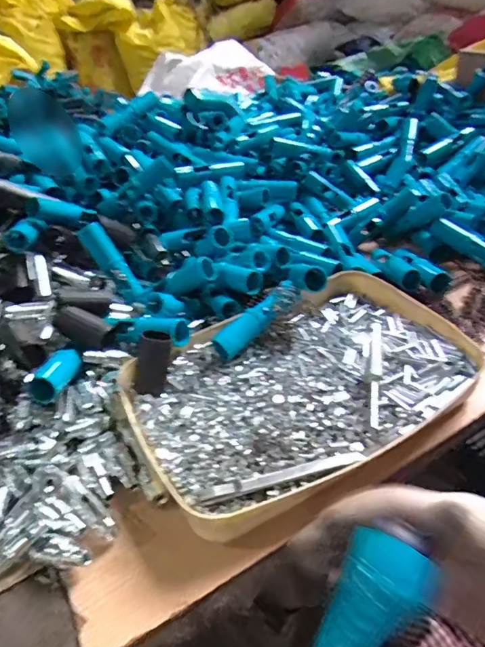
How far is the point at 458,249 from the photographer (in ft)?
2.13

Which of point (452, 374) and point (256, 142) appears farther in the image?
point (256, 142)

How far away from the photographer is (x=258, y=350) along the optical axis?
1.618 feet

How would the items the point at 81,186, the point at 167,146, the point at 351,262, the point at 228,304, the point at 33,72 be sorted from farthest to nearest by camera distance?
1. the point at 33,72
2. the point at 167,146
3. the point at 81,186
4. the point at 351,262
5. the point at 228,304

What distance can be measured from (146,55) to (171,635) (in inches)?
108.53

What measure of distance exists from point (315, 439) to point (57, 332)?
0.32 metres

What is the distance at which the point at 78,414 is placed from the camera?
1.522 feet

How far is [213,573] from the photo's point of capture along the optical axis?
351 millimetres

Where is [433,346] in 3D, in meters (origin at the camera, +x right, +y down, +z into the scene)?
(0.202, 0.025, 0.470)

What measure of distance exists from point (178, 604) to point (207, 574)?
2.8 cm

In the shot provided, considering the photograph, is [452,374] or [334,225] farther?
[334,225]

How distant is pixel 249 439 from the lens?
1.275 feet

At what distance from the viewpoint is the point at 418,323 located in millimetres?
508

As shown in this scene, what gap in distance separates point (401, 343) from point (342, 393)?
10.3cm

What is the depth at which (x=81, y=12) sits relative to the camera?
2343 mm

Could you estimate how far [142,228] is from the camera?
0.66 meters

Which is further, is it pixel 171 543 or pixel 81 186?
pixel 81 186

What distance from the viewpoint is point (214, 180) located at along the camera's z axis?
70.3 cm

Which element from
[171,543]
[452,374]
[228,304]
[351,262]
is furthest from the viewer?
[351,262]

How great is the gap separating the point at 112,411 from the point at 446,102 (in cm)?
88.7

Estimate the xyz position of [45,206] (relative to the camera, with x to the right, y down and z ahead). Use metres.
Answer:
(-0.265, -0.158, 0.611)

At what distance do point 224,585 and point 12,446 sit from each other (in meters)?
0.26

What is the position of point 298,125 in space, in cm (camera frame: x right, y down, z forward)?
(11.1, -39.5, 89.0)
